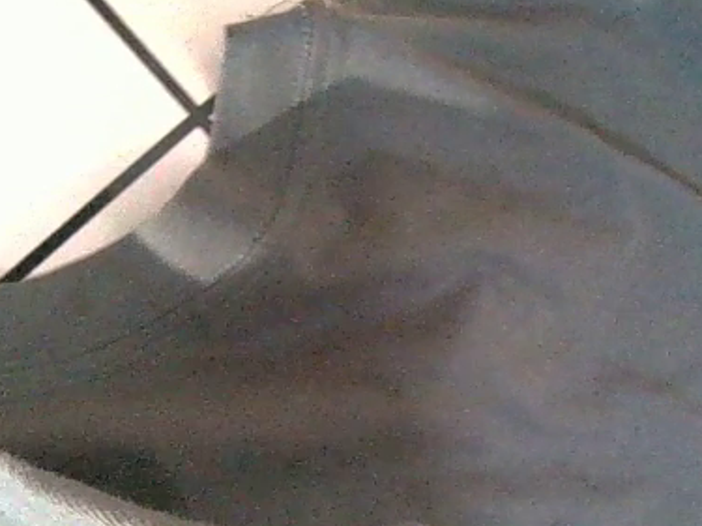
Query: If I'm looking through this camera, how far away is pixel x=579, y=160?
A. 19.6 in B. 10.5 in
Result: B.
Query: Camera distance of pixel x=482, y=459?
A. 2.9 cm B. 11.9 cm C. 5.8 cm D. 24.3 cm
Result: D.
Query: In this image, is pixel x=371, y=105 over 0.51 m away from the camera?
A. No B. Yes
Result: A.
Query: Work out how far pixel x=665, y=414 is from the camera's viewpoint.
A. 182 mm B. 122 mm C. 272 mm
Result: C.
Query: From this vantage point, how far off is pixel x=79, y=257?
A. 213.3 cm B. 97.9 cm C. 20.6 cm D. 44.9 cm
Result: C.
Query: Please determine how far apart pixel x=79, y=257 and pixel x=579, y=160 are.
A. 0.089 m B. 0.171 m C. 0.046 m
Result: B.
